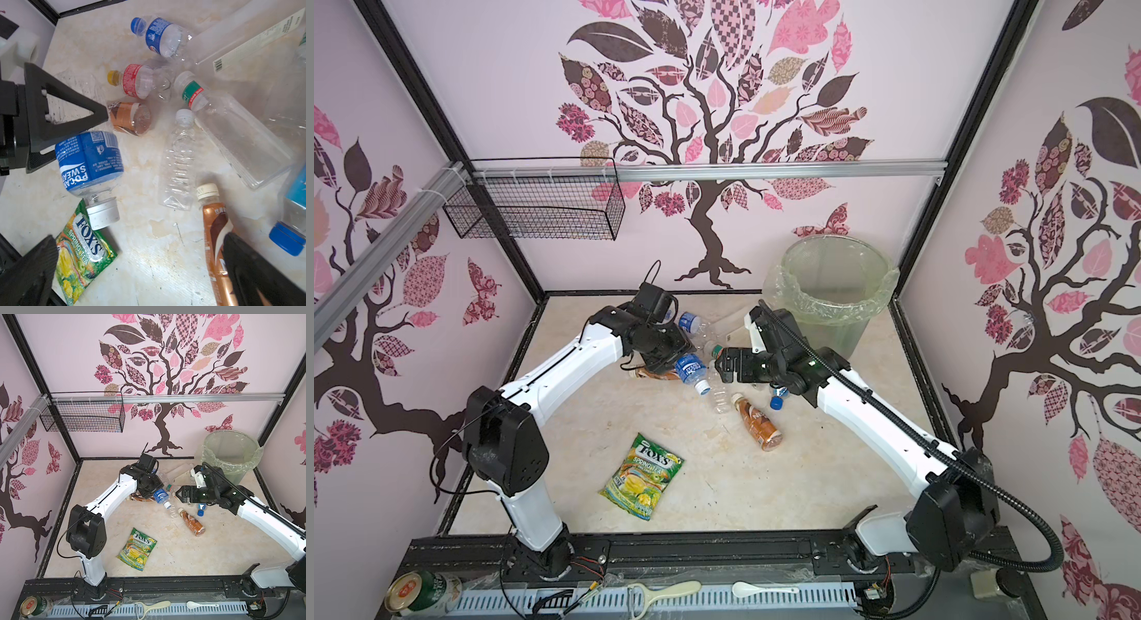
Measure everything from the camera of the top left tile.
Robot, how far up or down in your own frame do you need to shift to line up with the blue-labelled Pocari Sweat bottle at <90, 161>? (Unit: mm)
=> Jog 2 mm up.
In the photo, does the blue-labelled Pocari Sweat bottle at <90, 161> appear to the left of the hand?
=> Yes.
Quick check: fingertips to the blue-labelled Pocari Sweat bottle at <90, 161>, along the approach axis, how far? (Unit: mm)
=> I'd say 77 mm.
